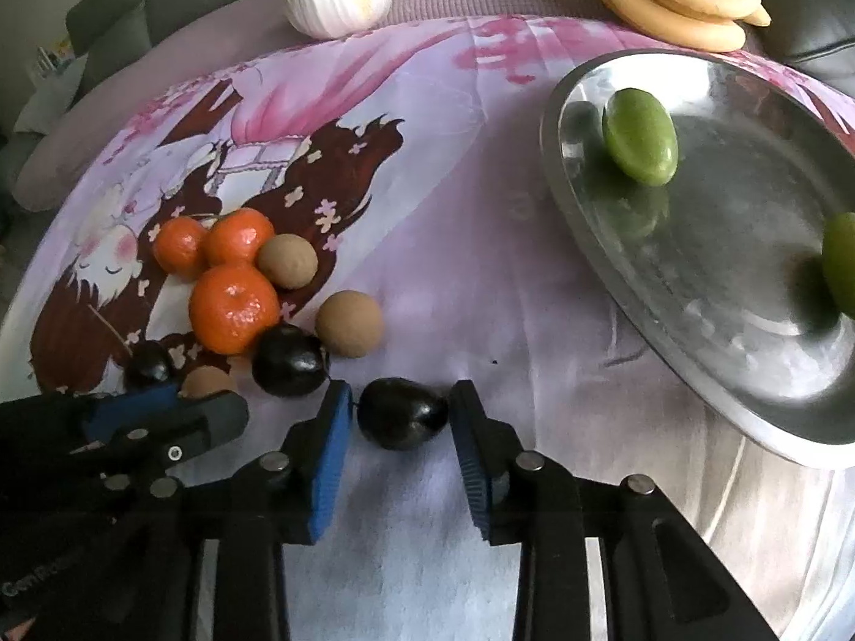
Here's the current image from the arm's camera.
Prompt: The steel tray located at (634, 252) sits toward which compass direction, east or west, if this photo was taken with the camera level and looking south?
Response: West.

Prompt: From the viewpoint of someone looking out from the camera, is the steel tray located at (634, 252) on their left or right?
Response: Right.

